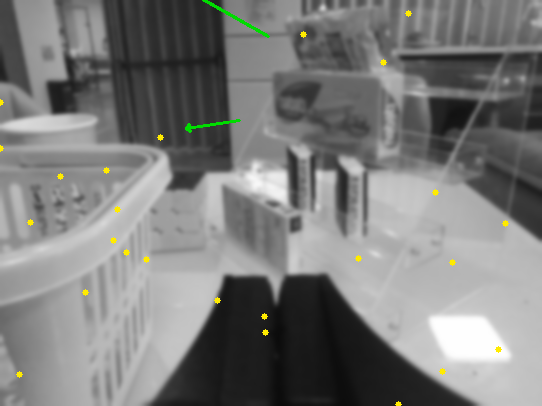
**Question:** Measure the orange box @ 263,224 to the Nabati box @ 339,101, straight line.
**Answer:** 17 centimeters.

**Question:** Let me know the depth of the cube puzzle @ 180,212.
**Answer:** 56 centimeters.

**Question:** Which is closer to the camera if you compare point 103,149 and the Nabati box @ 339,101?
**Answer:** Point 103,149.

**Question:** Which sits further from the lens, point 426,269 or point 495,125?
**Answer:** Point 426,269.

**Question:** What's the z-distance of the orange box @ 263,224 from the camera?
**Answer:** 51 centimeters.

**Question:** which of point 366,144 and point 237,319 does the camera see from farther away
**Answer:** Point 366,144.

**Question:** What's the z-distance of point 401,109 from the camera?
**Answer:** 45 centimeters.

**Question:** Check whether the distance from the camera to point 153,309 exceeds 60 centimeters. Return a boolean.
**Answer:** False

